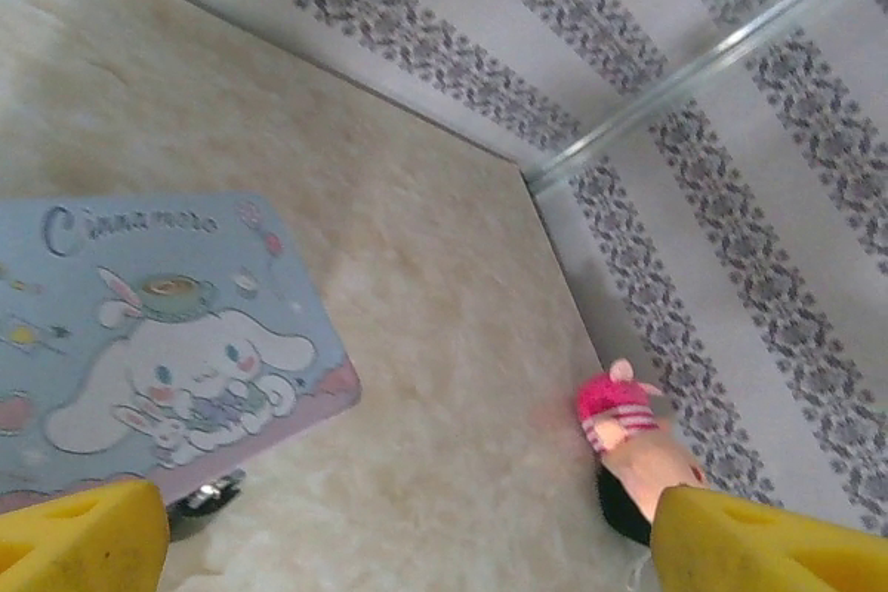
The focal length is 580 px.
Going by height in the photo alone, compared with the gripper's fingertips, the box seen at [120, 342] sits higher.
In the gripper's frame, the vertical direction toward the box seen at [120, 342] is down.
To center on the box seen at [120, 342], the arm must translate left.
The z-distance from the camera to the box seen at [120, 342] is 225 millimeters.
